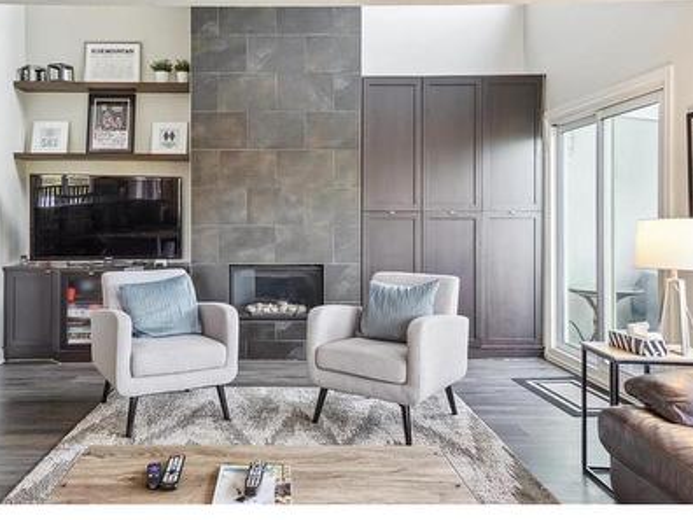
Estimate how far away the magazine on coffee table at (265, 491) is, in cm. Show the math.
Edges: (214, 483), (292, 483)
Physical span parallel to the image plane ≈ 22.9 cm
Span in pixels = 292 − 214 = 78 px
Focal length ≈ 550 px
Distance = focal length × physical span ÷ span in pixels = 550 × 22.9 ÷ 78 = 161.5 cm
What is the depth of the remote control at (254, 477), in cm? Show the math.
Edges: (258, 460), (249, 497)
Physical span parallel to the image plane ≈ 11.3 cm
Span in pixels = √((258 − 249)² + (497 − 460)²) = 38 px
Distance = focal length × physical span ÷ span in pixels = 550 × 11.3 ÷ 38 = 163.6 cm
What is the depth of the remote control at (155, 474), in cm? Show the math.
Edges: (156, 461), (152, 490)
Physical span parallel to the image plane ≈ 8.8 cm
Span in pixels = √((156 − 152)² + (490 − 461)²) = 29 px
Distance = focal length × physical span ÷ span in pixels = 550 × 8.8 ÷ 29 = 166.9 cm
